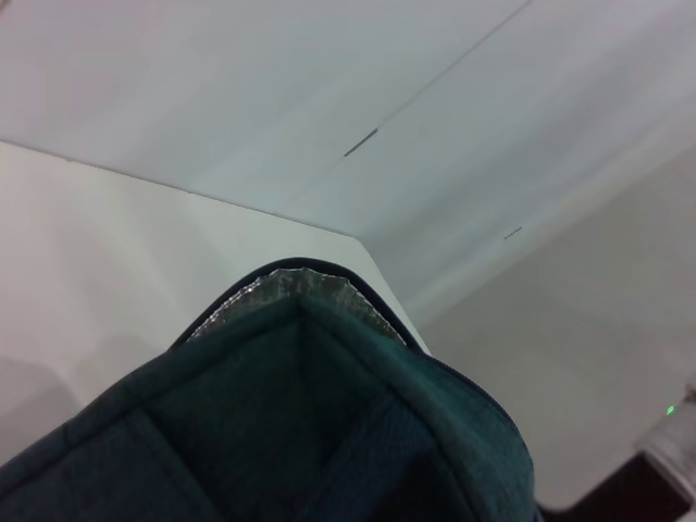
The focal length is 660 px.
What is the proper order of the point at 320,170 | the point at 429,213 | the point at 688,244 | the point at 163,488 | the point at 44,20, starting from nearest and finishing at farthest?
1. the point at 163,488
2. the point at 44,20
3. the point at 320,170
4. the point at 429,213
5. the point at 688,244

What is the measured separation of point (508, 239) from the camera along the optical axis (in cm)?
134.2

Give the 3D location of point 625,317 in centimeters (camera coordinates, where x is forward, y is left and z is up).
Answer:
(151.2, -64.4, -12.0)

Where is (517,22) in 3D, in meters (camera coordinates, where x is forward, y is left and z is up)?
(0.605, -0.159, 0.219)

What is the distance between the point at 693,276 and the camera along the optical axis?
1466 millimetres

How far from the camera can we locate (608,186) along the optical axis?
1.38 m

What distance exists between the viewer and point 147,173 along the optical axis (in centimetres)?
53.1

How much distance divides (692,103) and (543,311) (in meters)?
0.59

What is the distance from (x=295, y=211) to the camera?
72.9 centimetres

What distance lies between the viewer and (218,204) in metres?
0.62

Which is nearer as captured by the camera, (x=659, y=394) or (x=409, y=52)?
(x=409, y=52)

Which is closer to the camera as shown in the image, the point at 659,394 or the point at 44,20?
the point at 44,20

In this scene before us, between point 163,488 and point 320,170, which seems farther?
point 320,170

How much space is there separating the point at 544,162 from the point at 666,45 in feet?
0.78

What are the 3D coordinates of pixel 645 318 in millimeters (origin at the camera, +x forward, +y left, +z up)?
(1499, -682, -122)

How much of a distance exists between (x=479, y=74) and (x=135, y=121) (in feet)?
1.14

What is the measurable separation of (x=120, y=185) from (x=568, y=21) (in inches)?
17.72

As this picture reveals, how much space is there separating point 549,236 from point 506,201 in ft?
1.56

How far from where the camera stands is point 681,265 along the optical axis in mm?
1476

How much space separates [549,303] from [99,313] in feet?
4.34

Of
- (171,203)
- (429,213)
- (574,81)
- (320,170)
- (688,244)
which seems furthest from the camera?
(688,244)

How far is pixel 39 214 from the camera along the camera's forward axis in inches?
16.41

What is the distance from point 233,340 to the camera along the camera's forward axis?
17.4 centimetres
